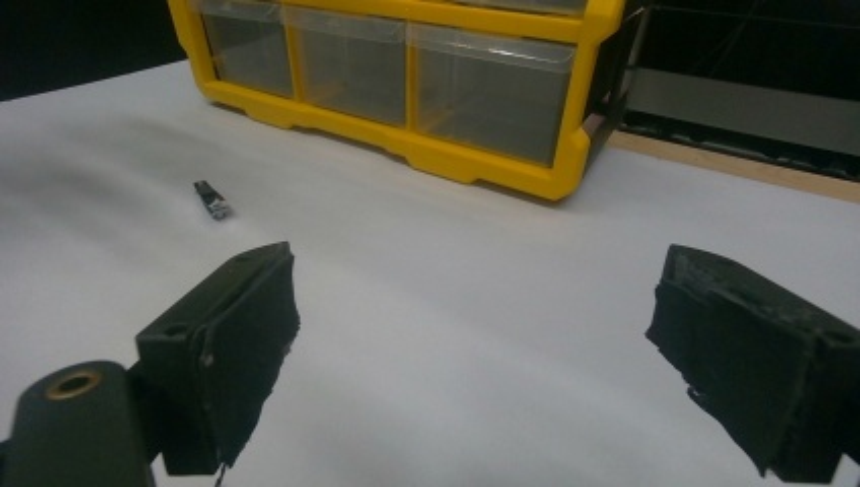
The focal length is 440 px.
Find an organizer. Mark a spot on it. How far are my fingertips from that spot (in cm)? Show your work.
Where the fingertips would meet: pixel (464, 268), depth ~ 11.2 cm
Organizer: pixel (473, 86), depth ~ 30.2 cm
Ahead = object depth - fingertip depth = 30.2 - 11.2 = 19.0 cm
Right of the fingertips ~ 2.2 cm
Down from the fingertips ~ -11.4 cm
Total distance = sqrt(ahead**2 + right**2 + down**2) = sqrt(19.0**2 + 2.2**2 + (-11.4)**2) = 22.3 cm
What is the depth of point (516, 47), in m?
0.267
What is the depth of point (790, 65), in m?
1.275
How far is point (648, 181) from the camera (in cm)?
34.4
